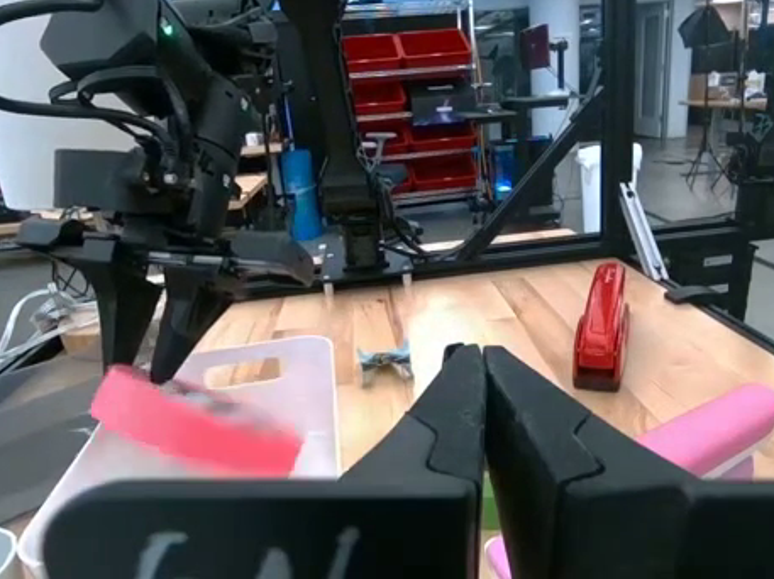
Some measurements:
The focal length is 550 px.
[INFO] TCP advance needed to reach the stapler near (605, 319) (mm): 350
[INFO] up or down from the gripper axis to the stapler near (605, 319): down
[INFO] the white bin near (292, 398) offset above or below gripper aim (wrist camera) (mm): down by 172
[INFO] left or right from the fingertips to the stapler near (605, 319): right
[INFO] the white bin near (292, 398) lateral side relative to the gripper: left
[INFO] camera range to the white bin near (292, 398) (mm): 416
